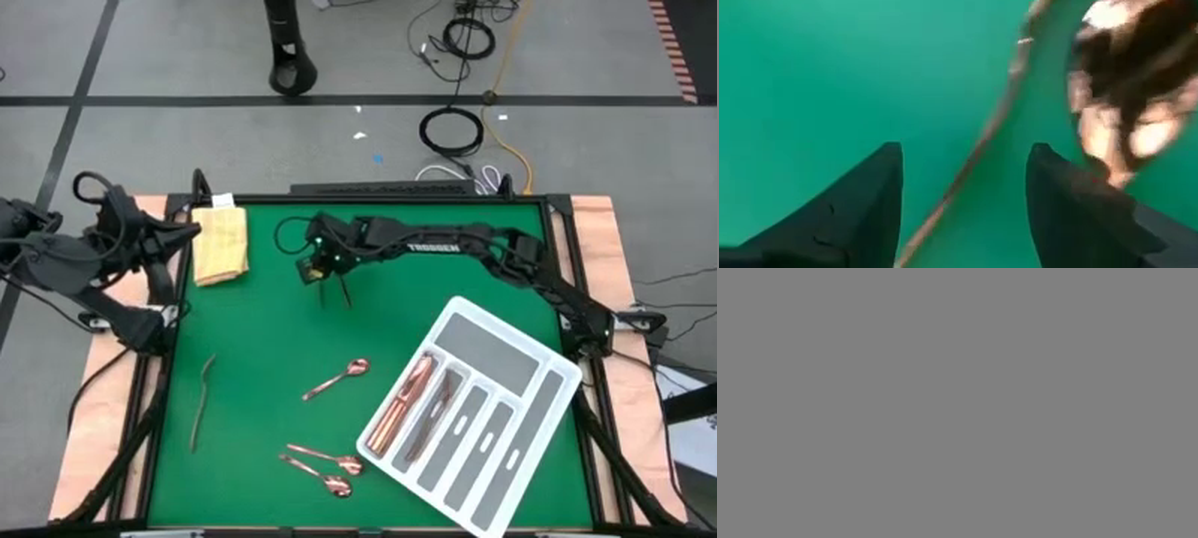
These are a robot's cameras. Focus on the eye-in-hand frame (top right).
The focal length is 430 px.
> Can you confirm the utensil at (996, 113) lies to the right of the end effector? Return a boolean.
True
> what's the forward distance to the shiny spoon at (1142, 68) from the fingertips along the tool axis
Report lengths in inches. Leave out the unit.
0.5
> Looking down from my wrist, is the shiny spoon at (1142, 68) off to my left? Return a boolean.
False
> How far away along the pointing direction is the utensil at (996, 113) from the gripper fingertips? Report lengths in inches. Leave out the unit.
1.3
